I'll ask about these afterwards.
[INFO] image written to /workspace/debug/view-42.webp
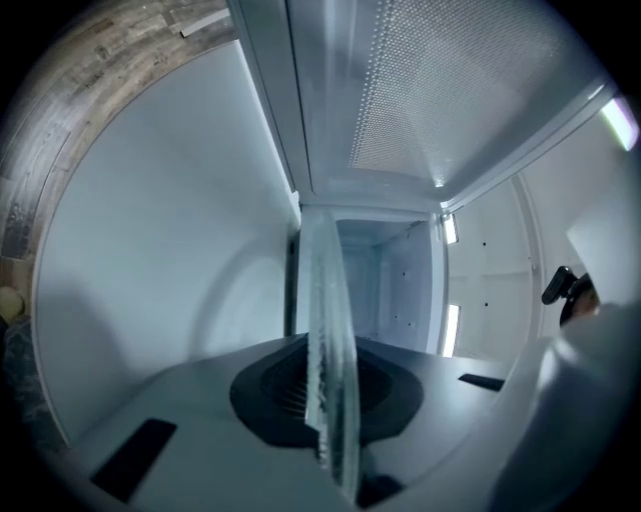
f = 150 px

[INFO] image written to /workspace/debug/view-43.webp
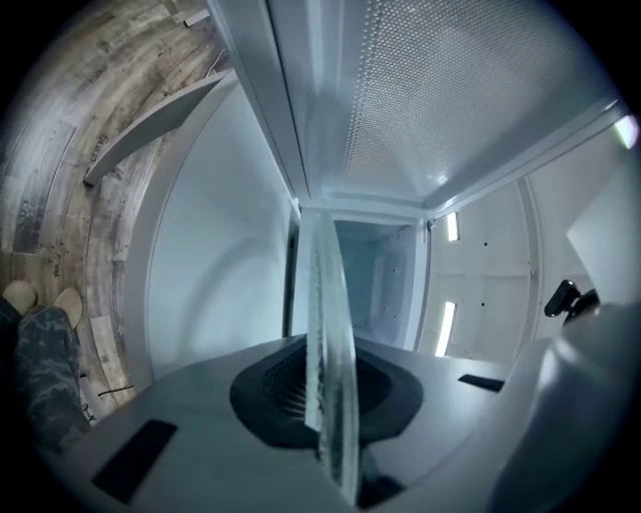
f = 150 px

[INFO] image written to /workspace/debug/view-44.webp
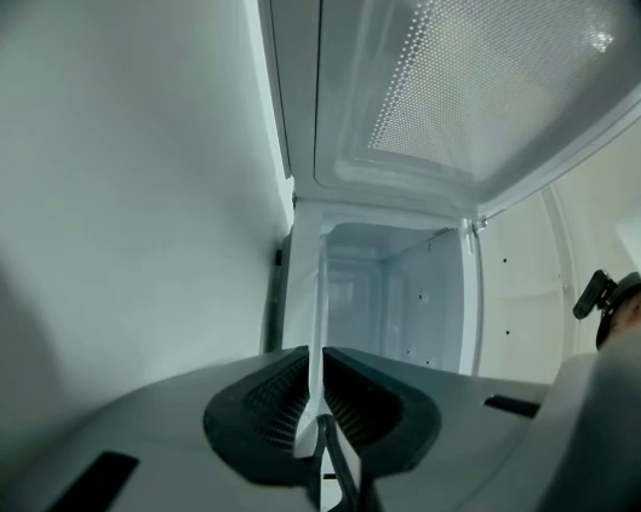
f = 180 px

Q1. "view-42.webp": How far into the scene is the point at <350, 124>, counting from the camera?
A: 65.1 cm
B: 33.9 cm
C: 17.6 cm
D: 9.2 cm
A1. D

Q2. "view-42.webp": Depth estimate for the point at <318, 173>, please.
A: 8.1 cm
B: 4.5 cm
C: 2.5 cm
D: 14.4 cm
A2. D

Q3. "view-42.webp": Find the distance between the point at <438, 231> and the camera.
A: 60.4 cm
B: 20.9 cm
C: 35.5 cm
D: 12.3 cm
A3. B

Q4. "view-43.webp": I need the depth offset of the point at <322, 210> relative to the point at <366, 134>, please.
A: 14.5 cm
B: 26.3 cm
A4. A

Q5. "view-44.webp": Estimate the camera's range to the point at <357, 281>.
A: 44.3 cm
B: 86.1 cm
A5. A

